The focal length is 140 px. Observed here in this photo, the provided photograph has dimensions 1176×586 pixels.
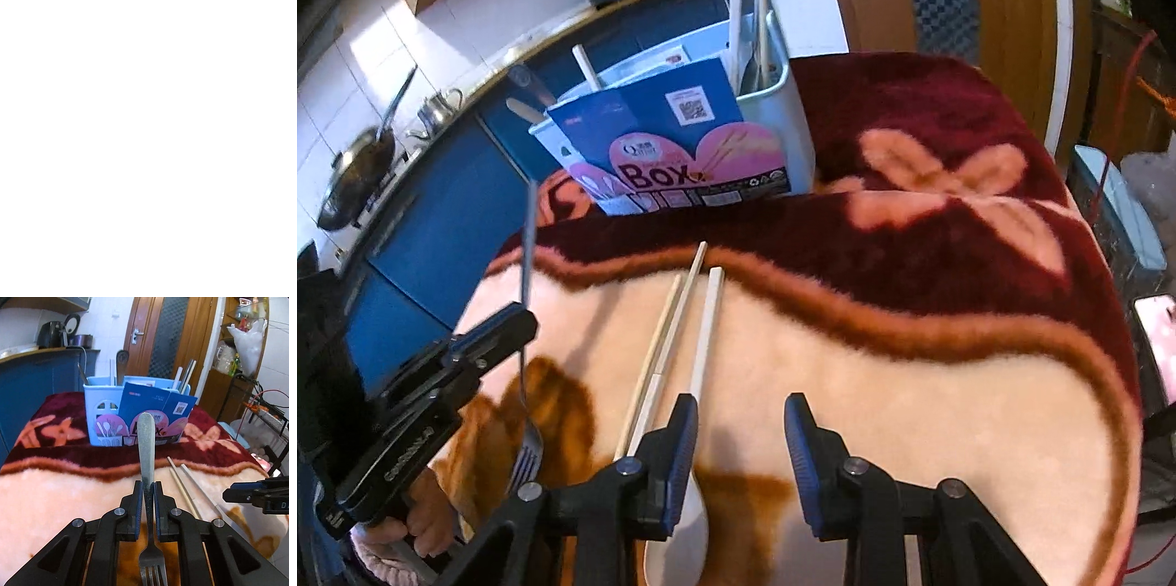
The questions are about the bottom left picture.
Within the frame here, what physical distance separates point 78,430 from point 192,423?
29.1 cm

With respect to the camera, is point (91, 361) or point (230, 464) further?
point (91, 361)

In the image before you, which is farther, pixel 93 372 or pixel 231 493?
pixel 93 372

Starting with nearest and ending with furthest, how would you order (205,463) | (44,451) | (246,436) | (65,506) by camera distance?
(65,506) → (44,451) → (205,463) → (246,436)

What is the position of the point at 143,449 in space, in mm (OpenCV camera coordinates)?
(-1, 7, 130)

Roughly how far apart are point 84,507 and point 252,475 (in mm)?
323

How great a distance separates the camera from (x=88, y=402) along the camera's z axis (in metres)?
0.185

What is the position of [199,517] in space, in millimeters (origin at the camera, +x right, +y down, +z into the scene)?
(70, 97, 146)

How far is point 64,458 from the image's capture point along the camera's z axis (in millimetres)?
193

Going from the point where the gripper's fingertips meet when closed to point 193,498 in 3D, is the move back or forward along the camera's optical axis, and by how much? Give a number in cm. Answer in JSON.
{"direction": "forward", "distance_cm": 4.0}

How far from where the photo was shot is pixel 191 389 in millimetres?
1414

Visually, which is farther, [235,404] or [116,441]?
[235,404]

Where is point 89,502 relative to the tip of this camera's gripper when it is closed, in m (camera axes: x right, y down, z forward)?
(-0.071, 0.031, 0.016)

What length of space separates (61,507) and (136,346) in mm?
1475

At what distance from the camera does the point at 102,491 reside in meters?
0.161

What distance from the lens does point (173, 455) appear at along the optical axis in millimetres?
244

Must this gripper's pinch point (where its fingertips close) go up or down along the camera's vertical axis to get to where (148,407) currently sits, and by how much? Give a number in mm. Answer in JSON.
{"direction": "up", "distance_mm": 91}

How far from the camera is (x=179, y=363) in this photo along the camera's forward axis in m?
1.260

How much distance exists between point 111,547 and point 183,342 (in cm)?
157.8

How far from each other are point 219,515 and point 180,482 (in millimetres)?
77

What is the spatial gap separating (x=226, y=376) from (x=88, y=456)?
1.115m

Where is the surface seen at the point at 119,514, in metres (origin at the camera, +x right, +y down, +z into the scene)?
(-0.015, 0.044, 0.074)

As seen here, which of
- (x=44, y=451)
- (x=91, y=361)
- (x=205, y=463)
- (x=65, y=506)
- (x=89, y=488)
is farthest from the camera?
(x=91, y=361)

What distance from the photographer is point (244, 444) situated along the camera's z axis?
1.526ft

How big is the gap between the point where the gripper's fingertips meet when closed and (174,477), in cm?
8.1

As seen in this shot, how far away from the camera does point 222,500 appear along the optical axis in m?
0.171

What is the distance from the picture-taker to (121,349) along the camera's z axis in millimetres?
1204
